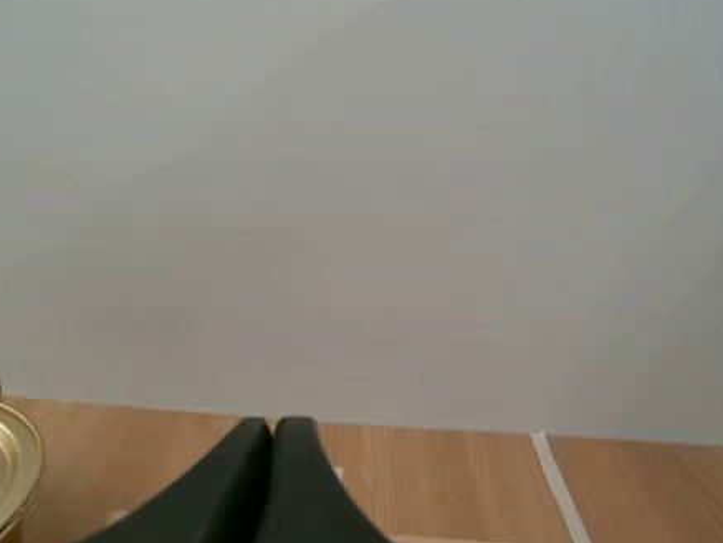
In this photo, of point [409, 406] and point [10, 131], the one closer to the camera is point [10, 131].
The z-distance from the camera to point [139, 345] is 20 inches.
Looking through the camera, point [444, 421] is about 20 inches away.
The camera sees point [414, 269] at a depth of 19 inches.
